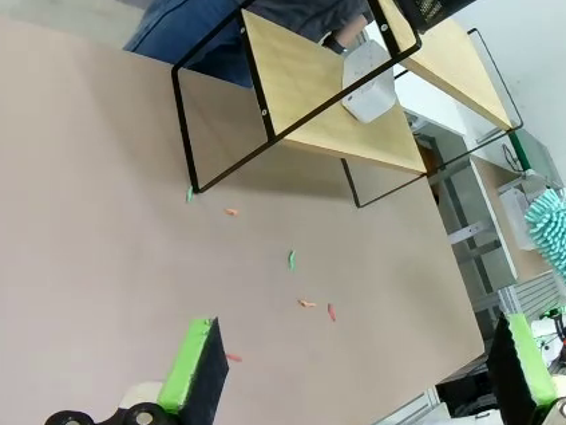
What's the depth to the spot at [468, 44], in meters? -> 0.717 m
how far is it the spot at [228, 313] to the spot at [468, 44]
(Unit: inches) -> 21.9 in
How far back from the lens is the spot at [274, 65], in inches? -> 24.4 in
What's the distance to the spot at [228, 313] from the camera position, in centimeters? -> 61.5 cm
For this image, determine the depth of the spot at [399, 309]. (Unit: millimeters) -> 912 mm
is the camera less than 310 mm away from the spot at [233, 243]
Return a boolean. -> false
